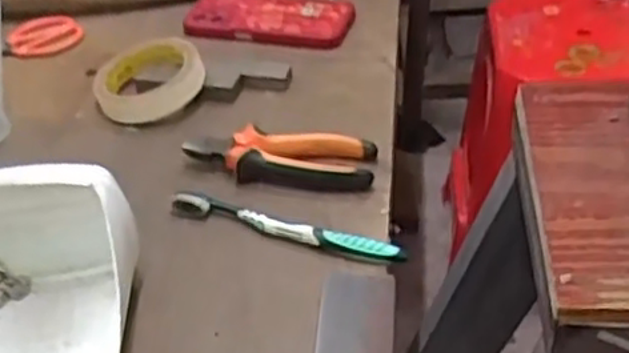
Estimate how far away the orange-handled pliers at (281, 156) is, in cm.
66.5
